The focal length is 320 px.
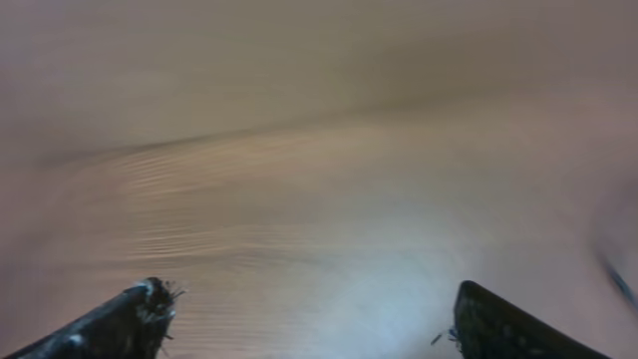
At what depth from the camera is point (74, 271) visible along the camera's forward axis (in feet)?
1.268

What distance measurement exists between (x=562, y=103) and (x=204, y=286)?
424 mm

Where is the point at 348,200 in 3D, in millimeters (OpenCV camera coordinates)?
(35, 25, 351)

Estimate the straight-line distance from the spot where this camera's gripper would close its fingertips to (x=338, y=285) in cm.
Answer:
22.7

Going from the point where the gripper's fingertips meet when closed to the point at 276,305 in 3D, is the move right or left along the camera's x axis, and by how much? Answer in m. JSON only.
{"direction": "left", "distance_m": 0.038}

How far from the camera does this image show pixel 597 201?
0.962 ft

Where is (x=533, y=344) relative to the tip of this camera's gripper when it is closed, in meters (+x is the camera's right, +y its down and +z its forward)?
(0.044, -0.001, -0.031)

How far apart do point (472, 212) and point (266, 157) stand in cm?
23.9

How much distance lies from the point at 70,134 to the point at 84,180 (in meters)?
0.067

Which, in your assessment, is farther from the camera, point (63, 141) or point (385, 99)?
point (63, 141)

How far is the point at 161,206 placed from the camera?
403 mm

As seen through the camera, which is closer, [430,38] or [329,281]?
[430,38]

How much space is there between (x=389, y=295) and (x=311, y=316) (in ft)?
0.246

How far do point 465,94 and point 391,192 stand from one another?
0.422 feet

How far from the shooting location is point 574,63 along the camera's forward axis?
29.4 centimetres

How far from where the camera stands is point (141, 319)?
3.06 inches

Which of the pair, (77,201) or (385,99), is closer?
(385,99)

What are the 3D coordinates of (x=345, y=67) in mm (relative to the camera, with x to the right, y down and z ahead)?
(29, -108, 317)

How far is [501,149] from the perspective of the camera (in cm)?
33.8

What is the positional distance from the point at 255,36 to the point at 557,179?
0.318m

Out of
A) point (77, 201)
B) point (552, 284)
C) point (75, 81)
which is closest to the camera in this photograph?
point (552, 284)

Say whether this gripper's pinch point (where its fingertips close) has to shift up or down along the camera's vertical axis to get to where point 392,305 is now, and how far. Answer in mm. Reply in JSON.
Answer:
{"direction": "down", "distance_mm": 81}

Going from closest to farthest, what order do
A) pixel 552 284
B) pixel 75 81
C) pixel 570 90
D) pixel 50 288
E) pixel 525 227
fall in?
pixel 552 284 → pixel 525 227 → pixel 570 90 → pixel 75 81 → pixel 50 288

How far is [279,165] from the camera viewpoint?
1.289 feet

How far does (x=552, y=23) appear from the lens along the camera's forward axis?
26.2cm

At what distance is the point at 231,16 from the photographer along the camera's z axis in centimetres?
27.6

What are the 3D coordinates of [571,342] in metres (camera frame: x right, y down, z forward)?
(0.050, 0.032, 0.062)
